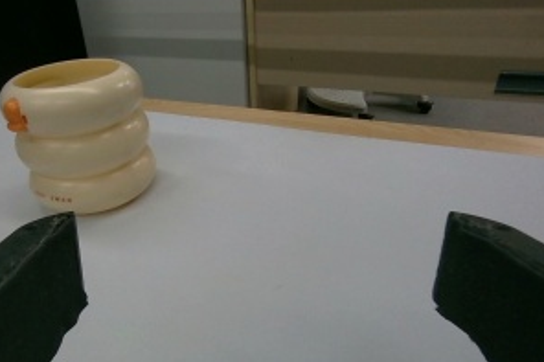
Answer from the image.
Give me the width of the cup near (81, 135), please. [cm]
9.4
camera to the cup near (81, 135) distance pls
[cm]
27.5
